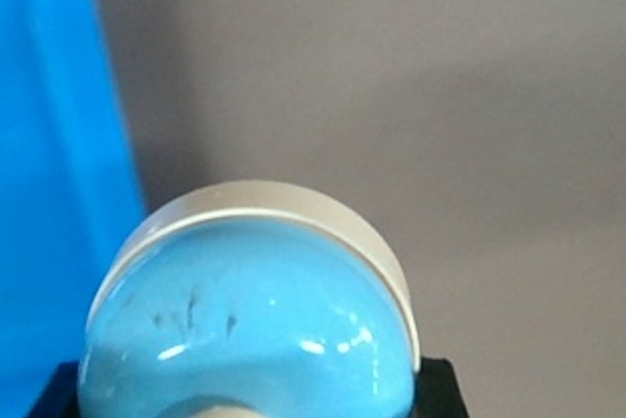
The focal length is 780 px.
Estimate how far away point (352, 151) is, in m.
0.246
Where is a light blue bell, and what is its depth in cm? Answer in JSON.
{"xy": [245, 372], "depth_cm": 12.0}
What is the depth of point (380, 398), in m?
0.126
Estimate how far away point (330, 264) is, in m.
0.130
